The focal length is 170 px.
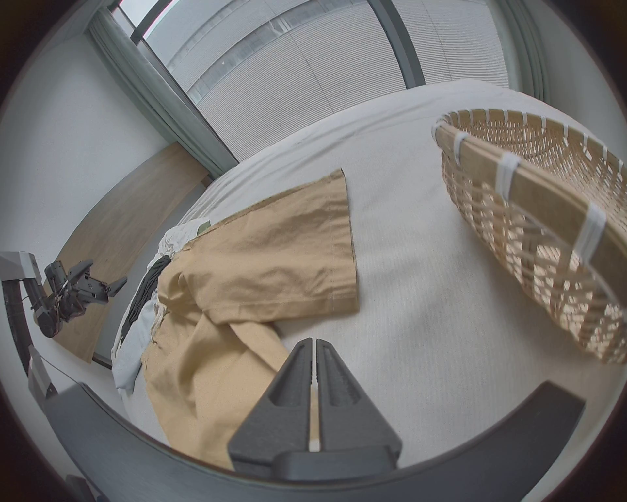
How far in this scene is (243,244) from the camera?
0.623 ft

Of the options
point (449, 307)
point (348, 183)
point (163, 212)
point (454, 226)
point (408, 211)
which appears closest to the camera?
point (449, 307)

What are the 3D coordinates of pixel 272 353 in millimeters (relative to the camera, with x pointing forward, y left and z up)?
(110, 30, -73)

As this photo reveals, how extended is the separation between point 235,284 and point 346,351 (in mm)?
109

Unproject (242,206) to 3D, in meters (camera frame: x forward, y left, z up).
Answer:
(0.422, 0.189, 0.121)

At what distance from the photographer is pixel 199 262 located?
0.17 meters

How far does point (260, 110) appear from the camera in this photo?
910mm

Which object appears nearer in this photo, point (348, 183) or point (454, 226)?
point (454, 226)

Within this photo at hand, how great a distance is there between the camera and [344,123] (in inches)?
20.13

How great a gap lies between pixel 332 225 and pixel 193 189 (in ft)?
4.61

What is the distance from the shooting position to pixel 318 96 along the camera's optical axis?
82.6 cm

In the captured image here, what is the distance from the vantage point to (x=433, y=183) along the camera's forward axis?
0.16 m

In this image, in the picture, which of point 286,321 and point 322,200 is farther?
point 322,200

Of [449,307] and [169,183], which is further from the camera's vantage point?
[169,183]

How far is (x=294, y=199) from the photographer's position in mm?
285

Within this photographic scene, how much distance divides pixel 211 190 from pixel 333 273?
112.9 cm

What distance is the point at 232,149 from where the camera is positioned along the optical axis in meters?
1.13

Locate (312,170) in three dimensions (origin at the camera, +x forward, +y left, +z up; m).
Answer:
(0.345, 0.003, 0.177)

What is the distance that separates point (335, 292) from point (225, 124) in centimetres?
145.0

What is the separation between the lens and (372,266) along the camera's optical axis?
144 mm

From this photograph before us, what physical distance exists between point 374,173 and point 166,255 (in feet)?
2.07

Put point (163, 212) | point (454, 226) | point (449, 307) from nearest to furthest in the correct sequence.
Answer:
point (449, 307), point (454, 226), point (163, 212)

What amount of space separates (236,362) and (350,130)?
1.846 ft
